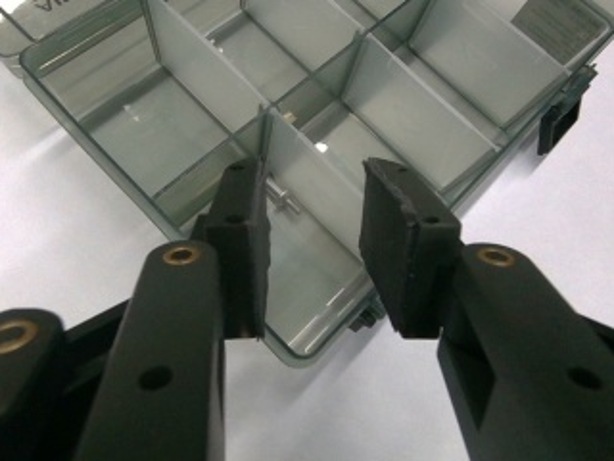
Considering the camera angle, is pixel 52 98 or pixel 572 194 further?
pixel 572 194

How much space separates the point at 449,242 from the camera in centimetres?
8.2

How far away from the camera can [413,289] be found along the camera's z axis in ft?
0.28

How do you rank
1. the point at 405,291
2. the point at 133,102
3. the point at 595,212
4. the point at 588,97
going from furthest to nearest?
the point at 588,97, the point at 595,212, the point at 133,102, the point at 405,291

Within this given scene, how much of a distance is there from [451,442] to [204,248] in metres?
0.13

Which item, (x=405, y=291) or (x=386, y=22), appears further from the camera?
(x=386, y=22)

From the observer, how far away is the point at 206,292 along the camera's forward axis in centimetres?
6.8

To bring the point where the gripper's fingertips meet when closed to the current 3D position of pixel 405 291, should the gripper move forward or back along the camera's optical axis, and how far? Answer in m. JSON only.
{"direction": "back", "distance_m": 0.022}

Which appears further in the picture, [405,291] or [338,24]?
[338,24]

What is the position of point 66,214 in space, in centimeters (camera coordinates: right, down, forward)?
(-9.2, -0.6, 15.4)

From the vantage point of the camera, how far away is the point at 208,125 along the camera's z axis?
0.17 meters

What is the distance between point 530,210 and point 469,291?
0.14m

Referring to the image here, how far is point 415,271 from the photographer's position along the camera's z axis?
8.4 cm

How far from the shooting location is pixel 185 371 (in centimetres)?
5.3

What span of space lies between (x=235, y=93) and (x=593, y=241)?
0.17 meters

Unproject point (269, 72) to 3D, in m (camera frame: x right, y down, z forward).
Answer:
(-0.017, -0.071, 0.187)

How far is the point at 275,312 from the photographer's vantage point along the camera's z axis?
15.6cm

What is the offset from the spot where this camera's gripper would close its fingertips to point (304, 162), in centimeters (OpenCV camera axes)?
(-0.2, -1.9, 3.5)

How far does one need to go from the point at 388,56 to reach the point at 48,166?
13.5cm

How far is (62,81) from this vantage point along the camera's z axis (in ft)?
0.55

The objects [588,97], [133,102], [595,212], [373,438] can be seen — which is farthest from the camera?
[588,97]

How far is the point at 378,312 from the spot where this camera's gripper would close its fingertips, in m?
0.04

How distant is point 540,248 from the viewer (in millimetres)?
183

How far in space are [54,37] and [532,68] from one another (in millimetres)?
173

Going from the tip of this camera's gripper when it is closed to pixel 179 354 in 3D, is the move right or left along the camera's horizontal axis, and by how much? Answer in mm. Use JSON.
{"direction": "left", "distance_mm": 18}

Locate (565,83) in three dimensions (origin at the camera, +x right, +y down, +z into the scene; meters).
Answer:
(0.095, -0.054, 0.157)

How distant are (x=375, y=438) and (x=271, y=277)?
0.07 m
